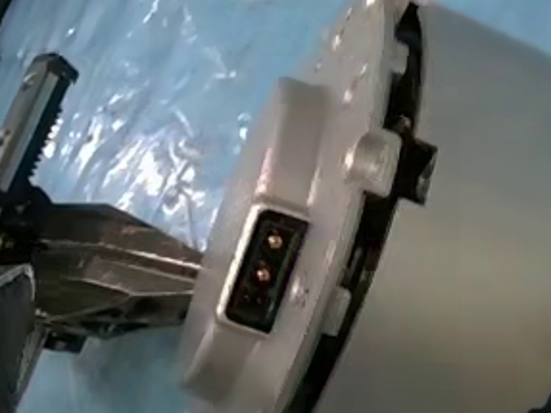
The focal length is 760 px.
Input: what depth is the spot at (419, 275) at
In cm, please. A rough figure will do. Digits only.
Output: 9
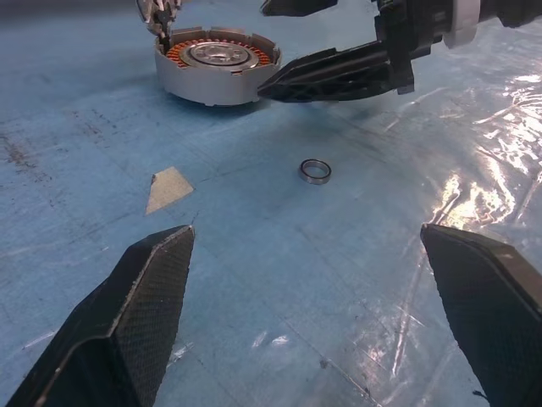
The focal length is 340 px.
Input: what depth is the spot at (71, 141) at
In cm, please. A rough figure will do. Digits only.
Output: 21
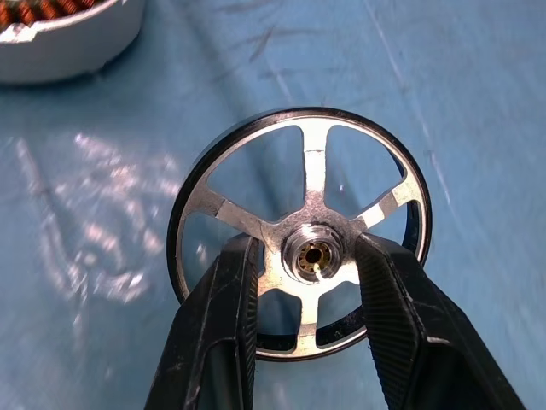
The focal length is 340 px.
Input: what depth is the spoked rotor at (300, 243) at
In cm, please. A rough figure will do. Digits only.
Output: 9
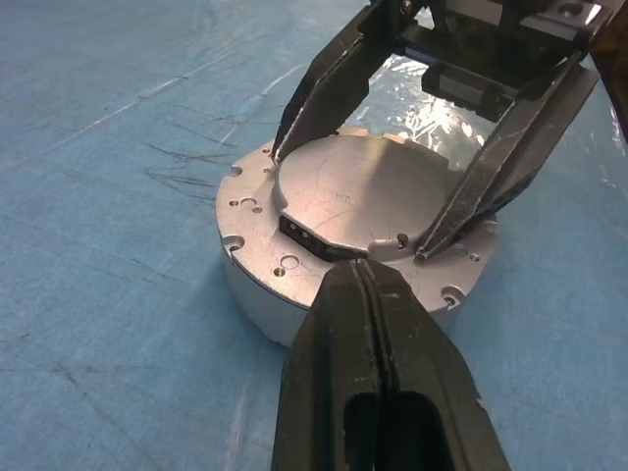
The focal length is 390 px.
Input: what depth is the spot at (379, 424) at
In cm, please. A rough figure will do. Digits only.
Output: 6
